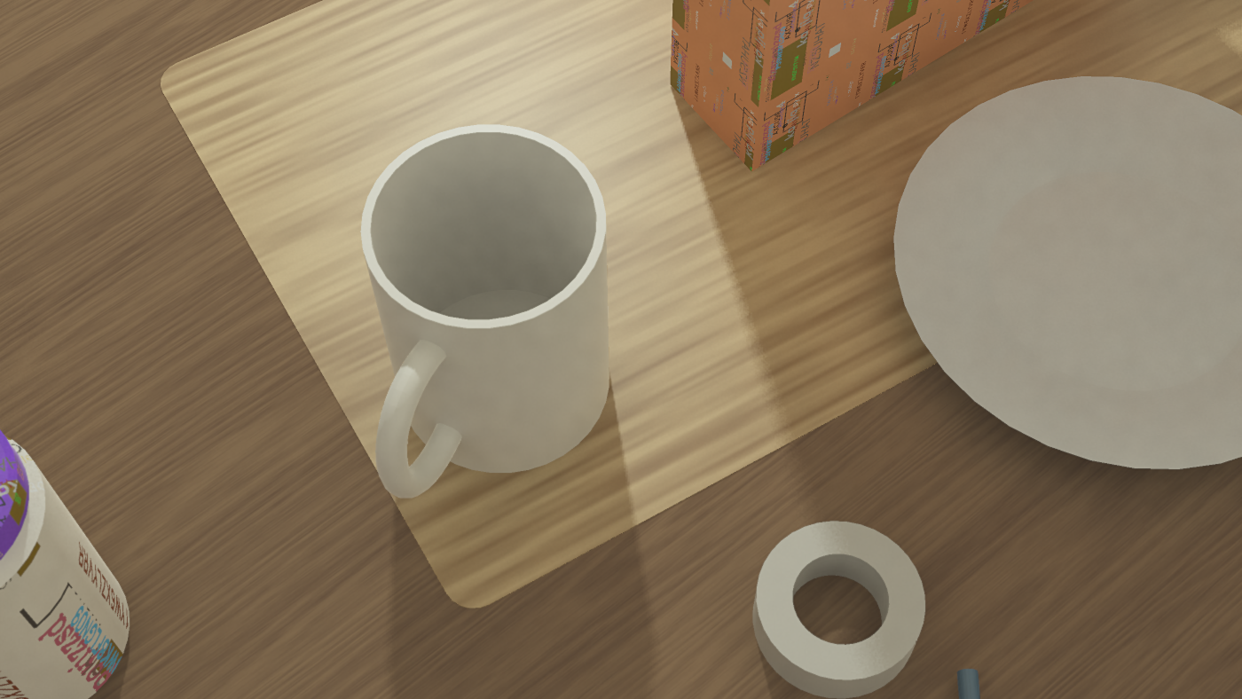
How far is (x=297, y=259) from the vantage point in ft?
2.13

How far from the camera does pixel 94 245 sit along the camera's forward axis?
0.65m

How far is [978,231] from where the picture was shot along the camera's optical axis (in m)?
0.65

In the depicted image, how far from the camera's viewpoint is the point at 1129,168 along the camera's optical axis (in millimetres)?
663

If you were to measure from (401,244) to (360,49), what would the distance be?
0.513 ft

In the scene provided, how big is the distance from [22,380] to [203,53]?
161 millimetres

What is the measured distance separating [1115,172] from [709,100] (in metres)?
0.16

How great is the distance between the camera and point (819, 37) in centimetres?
62.2

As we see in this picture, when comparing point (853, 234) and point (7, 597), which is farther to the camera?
point (853, 234)

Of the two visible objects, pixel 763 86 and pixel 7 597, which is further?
pixel 763 86

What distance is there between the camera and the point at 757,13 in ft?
1.95

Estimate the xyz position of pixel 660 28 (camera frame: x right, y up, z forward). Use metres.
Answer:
(0.016, 0.133, 0.706)

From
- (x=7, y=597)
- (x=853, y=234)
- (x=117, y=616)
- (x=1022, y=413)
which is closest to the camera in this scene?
(x=7, y=597)

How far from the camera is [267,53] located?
70.0 cm

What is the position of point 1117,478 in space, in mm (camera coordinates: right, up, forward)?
(177, -46, 603)

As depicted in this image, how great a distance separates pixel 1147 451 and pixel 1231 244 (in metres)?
0.11

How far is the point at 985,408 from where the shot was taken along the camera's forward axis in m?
0.60
